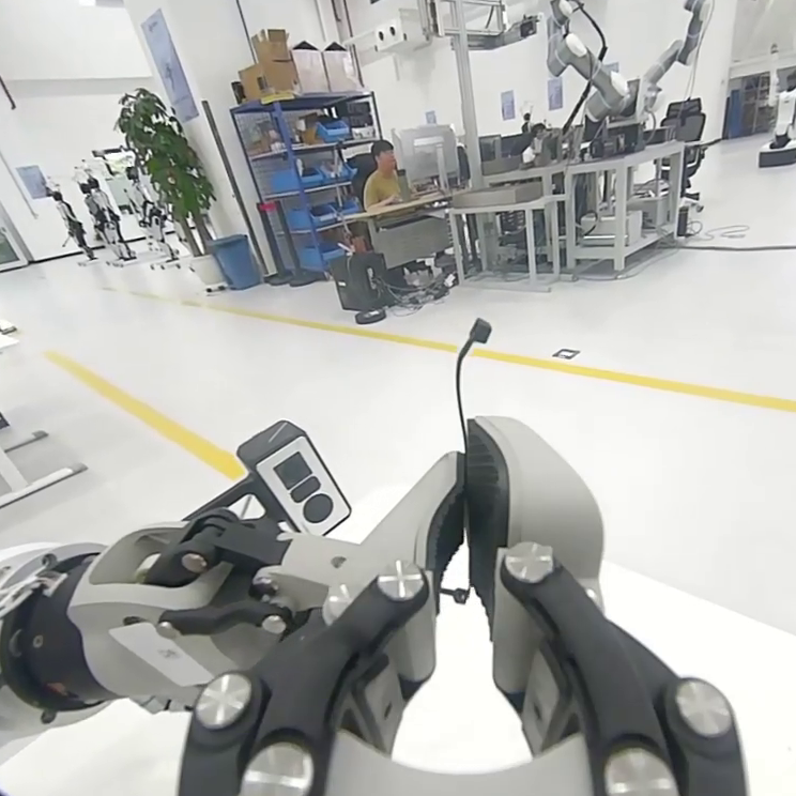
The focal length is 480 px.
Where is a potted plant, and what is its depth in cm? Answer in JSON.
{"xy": [149, 125], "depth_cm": 458.5}
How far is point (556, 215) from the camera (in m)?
3.845
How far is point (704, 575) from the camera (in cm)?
130.8
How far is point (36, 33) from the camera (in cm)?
522.0
